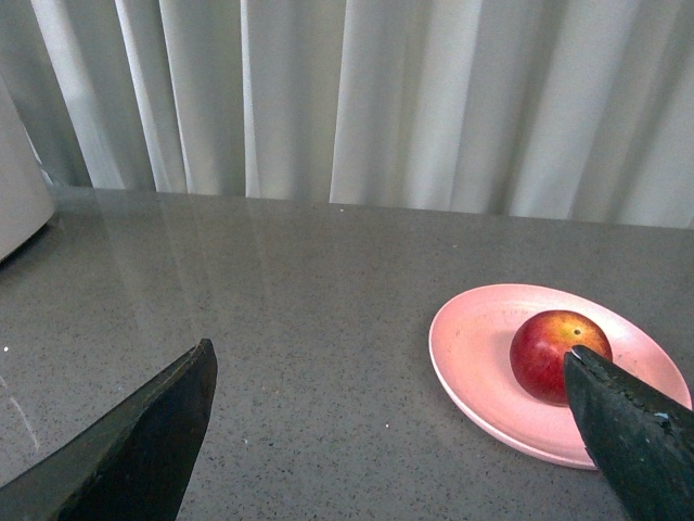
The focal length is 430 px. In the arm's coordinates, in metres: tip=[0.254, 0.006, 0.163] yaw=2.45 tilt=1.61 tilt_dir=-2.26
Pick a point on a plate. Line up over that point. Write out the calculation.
Plate: pixel (473, 328)
Where the gripper would land: below the picture
Gap right in the picture ≈ 0.134 m
Gap up in the picture ≈ 0.303 m
Picture right, in the arm's axes = (cos(yaw), sin(yaw)) = (cos(2.45), sin(2.45)) = (-0.770, 0.638)
Picture up, in the arm's axes = (-sin(yaw), cos(yaw)) = (-0.638, -0.770)
Move = gap right * picture right + gap up * picture up = 0.134 * (-0.770, 0.638) + 0.303 * (-0.638, -0.770) = (-0.296, -0.148) m
Goal = tip + move = (0.254, 0.006) + (-0.296, -0.148) = (-0.042, -0.142) m
Distance to move = sqrt((-0.296)^2 + (-0.148)^2) = 0.331 m
Already lined up (within 0.02 m)? 0.331 >= 0.02, so no
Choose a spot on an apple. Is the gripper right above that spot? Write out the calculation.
Apple: pixel (540, 342)
Where the gripper would land: below the picture
Gap right in the picture ≈ 0.159 m
Gap up in the picture ≈ 0.214 m
Picture right, in the arm's axes = (cos(yaw), sin(yaw)) = (cos(2.45), sin(2.45)) = (-0.770, 0.638)
Picture up, in the arm's axes = (-sin(yaw), cos(yaw)) = (-0.638, -0.770)
Move = gap right * picture right + gap up * picture up = 0.159 * (-0.770, 0.638) + 0.214 * (-0.638, -0.770) = (-0.259, -0.063) m
Goal = tip + move = (0.254, 0.006) + (-0.259, -0.063) = (-0.005, -0.057) m
Distance to move = sqrt((-0.259)^2 + (-0.063)^2) = 0.267 m
Lined up (within 0.02 m)? 0.267 >= 0.02, so no
